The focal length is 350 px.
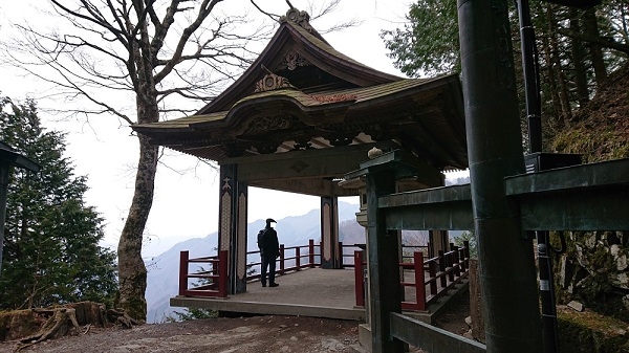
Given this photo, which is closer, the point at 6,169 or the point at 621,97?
the point at 6,169

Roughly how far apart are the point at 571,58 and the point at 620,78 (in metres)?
1.74

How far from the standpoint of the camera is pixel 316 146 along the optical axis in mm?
8977

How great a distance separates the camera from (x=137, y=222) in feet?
38.0

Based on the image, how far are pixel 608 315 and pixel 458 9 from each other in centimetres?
485

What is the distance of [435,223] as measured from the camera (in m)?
2.41

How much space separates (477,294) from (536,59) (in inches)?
130

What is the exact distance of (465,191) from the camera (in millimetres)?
2090

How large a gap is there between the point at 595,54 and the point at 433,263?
22.1ft

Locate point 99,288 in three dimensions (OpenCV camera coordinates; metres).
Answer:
(-10.32, 5.37, 16.92)

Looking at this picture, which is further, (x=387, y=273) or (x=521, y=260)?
(x=387, y=273)

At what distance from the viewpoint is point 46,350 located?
19.6 ft

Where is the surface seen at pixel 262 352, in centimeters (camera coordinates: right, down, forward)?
(-77, 263, 527)

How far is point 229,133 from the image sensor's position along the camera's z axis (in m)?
7.82

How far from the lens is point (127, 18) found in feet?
41.5

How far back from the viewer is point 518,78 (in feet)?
33.6

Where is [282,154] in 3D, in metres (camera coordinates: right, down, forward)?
(-0.75, -0.51, 8.26)

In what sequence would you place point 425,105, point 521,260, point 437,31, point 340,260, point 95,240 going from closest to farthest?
point 521,260 → point 425,105 → point 437,31 → point 340,260 → point 95,240

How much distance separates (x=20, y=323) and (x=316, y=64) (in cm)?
801

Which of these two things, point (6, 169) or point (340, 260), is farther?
point (340, 260)

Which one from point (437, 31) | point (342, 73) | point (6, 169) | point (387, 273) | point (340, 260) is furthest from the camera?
point (340, 260)

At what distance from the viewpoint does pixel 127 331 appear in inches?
282

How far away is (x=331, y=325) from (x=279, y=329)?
95cm
